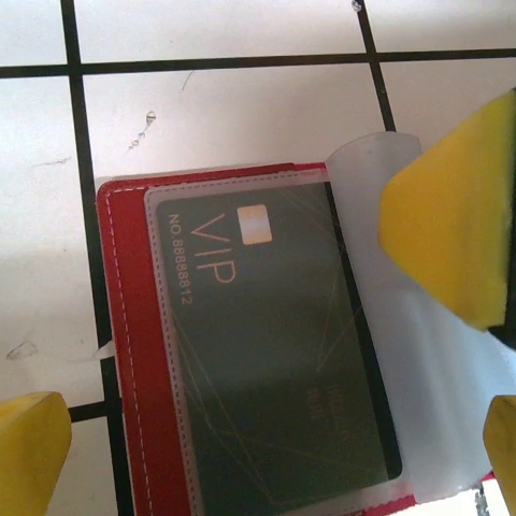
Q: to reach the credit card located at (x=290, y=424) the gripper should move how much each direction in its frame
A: Right 0.4 cm / down 1.6 cm / forward 1.2 cm
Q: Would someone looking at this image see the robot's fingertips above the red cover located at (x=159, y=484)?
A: Yes
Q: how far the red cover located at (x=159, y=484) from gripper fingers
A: Approx. 3.7 cm
